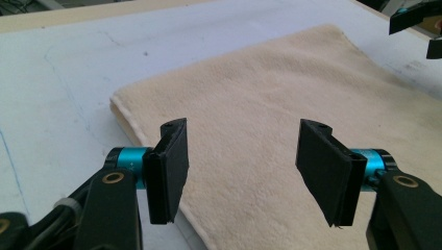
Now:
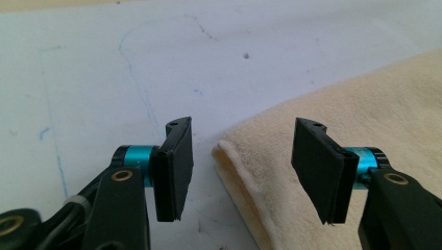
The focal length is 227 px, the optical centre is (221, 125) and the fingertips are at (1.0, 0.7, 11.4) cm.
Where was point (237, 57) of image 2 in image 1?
[138, 55]
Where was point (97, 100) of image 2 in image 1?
[27, 90]
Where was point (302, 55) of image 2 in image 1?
[189, 49]
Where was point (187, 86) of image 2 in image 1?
[98, 76]
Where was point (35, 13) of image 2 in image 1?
out of view
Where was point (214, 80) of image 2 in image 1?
[119, 71]
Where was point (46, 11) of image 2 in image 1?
out of view
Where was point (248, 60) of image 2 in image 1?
[147, 56]
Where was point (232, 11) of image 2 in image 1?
[137, 26]
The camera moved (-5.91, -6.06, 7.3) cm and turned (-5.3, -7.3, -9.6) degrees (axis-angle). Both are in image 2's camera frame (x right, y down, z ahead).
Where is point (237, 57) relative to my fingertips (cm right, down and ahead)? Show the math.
Same point in image 1: (138, 55)
Lens distortion: small
With the camera's turn undone = (138, 55) rotated by (5.3, 7.3, 9.6) degrees = (181, 24)
Disparity in x = 181 - 237 = -56 px
Pixels from centre = 181 - 221 = -40 px
Depth = (focal length * move right - pixels from centre * move ahead) / disparity = (227 * (-5.91) - (-40) * 7.3) / (-56) = (-1341.57 - (-292)) / (-56) = -1049.57 / (-56) = 18.7 cm
Right of the camera = (x - centre x) * depth / focal length = (237 - 221) * 18.7 / 227 = 1.3 cm
Down from the camera = (y - centre y) * depth / focal length = (57 - 125) * 18.7 / 227 = -5.6 cm
Offset = (right, down, depth) - fingertips = (1.3, -5.6, 18.7) - (1.0, 0.7, 11.4) = (0.3, -6.3, 7.3) cm
Between the fingers? no
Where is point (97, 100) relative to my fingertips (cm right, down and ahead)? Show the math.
Same point in image 1: (27, 90)
Lens distortion: small
With the camera's turn undone = (27, 90) rotated by (5.3, 7.3, 9.6) degrees = (78, 45)
Disparity in y = 45 - 100 = -55 px
Pixels from centre = 45 - 125 = -80 px
Depth = (focal length * move down - pixels from centre * move ahead) / disparity = (227 * (-6.06) - (-80) * 7.3) / (-55) = (-1375.62 - (-584)) / (-55) = -791.62 / (-55) = 14.4 cm
Right of the camera = (x - centre x) * depth / focal length = (97 - 221) * 14.4 / 227 = -7.9 cm
Down from the camera = (y - centre y) * depth / focal length = (100 - 125) * 14.4 / 227 = -1.6 cm
Offset = (right, down, depth) - fingertips = (-7.9, -1.6, 14.4) - (1.0, 0.7, 11.4) = (-8.9, -2.3, 3.0) cm
Between the fingers? no
